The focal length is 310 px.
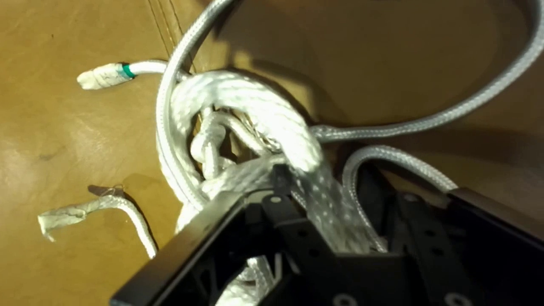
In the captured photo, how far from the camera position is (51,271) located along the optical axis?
22.3cm

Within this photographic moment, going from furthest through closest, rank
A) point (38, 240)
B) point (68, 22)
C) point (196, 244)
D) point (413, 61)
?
point (38, 240), point (68, 22), point (413, 61), point (196, 244)

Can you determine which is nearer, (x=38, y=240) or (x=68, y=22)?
(x=68, y=22)

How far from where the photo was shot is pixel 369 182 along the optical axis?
0.151m

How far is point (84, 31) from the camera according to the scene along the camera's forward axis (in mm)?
179

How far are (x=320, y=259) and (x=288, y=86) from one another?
99 millimetres

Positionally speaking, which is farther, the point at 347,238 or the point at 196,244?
the point at 347,238

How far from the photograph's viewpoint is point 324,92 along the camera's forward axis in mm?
157

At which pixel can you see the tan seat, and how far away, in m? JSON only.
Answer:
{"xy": [76, 161], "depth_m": 0.200}

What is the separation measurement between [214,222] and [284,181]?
4.9cm

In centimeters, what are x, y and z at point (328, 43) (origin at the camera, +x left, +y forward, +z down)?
(-2.8, 15.1, -5.3)

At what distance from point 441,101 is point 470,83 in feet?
0.044

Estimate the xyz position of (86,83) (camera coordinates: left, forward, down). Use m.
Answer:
(0.110, 0.185, -0.042)

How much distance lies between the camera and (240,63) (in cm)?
16.4

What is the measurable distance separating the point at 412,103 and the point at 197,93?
10.5 cm

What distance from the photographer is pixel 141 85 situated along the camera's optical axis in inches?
7.08

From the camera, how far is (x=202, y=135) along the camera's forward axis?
6.49 inches

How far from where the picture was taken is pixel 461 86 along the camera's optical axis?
142mm
